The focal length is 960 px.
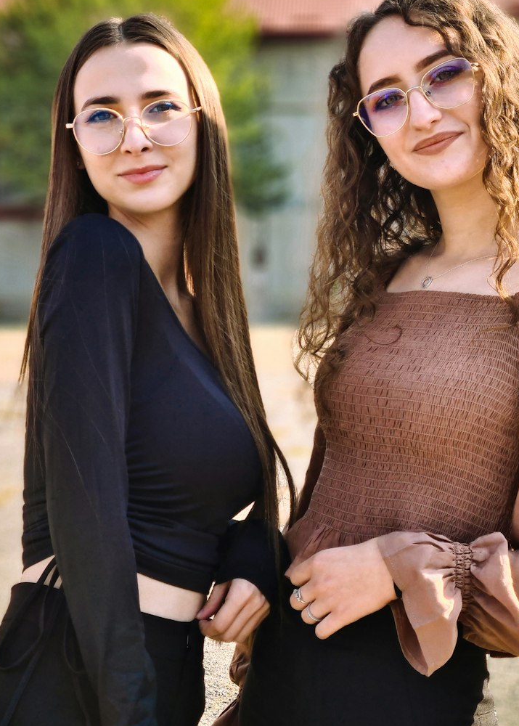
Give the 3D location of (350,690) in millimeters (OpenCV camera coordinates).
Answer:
(182, 653, 1919)

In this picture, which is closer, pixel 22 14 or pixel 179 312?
pixel 179 312

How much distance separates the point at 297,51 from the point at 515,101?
31.6 m

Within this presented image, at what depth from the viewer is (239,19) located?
95.6 feet

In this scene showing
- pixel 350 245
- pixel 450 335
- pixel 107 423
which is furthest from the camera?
pixel 350 245

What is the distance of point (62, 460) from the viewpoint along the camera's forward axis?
1739mm

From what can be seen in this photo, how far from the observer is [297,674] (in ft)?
6.52

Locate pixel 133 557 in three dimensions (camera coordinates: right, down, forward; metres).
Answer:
(-0.23, 0.35, 1.75)

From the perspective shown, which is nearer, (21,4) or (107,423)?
(107,423)

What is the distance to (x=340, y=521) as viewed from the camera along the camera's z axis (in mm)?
2095

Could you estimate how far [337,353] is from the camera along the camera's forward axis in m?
2.28

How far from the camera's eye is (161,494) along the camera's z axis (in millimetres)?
1881

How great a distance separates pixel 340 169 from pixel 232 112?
2660 centimetres

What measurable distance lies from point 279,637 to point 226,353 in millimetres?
621

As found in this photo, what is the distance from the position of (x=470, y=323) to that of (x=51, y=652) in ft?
3.51

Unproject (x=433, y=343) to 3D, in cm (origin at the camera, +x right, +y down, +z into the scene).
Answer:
(38, -4, 207)

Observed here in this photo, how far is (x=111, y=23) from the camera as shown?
2.12m

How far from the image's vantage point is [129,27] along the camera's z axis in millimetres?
2113

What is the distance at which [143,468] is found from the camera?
186 centimetres

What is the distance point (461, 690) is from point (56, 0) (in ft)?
99.7

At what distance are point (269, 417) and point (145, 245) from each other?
849 cm

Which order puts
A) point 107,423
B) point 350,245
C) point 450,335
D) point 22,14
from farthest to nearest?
point 22,14
point 350,245
point 450,335
point 107,423

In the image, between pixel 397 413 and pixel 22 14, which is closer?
pixel 397 413
